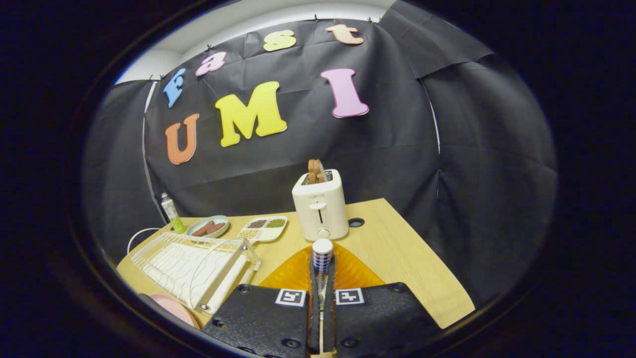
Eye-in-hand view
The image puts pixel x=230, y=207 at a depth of 70.7 centimetres.
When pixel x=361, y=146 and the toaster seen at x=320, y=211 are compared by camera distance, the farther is pixel x=361, y=146.
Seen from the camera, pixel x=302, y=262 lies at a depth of 10.2 centimetres.
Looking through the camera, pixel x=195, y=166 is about 64.7 centimetres away.
